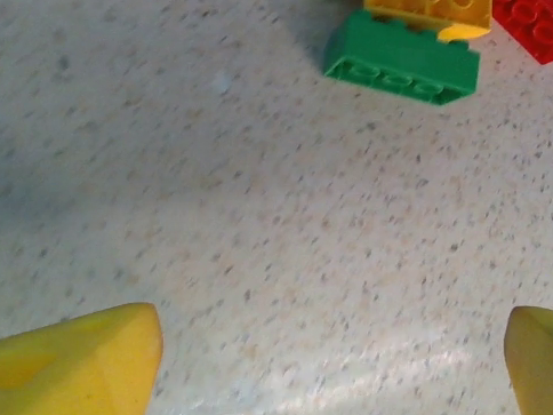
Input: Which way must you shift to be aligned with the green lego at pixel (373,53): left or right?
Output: right
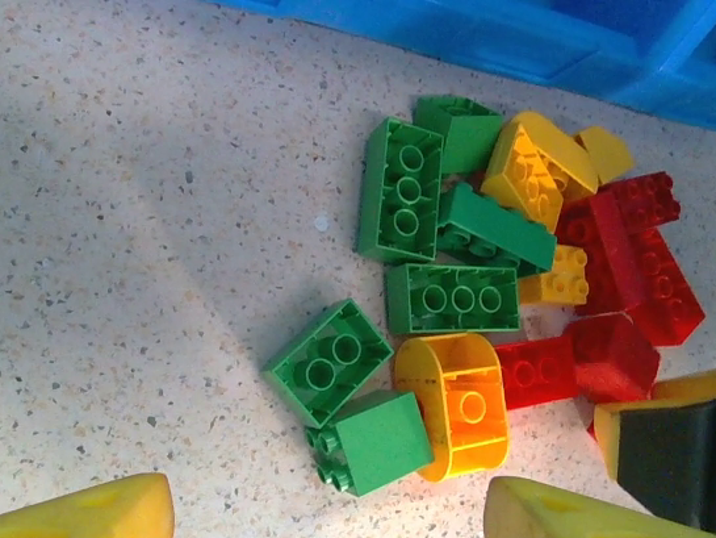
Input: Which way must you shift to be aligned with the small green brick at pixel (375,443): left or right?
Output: right
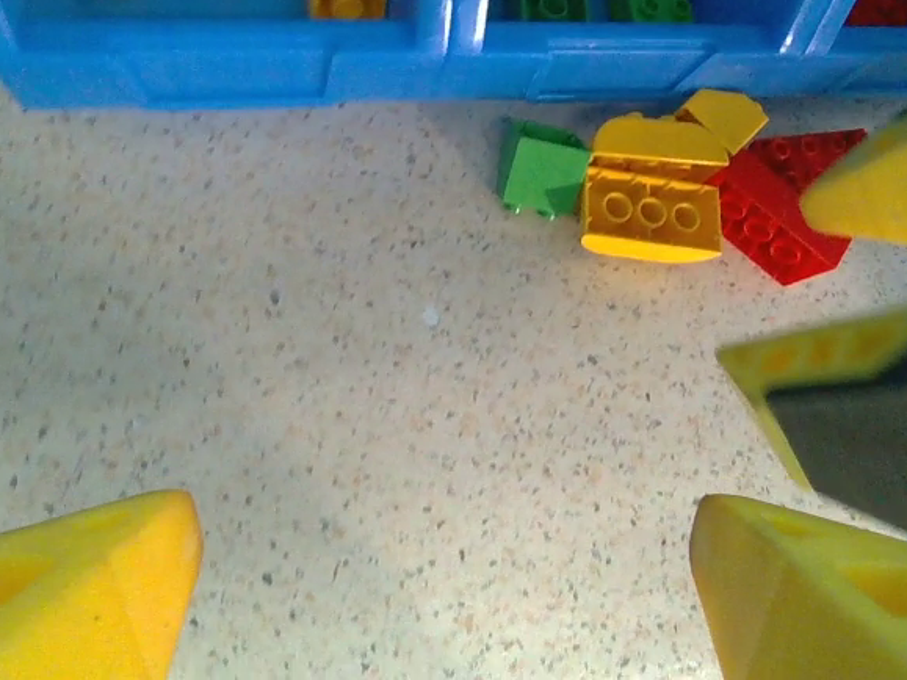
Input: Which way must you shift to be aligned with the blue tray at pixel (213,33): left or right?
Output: left
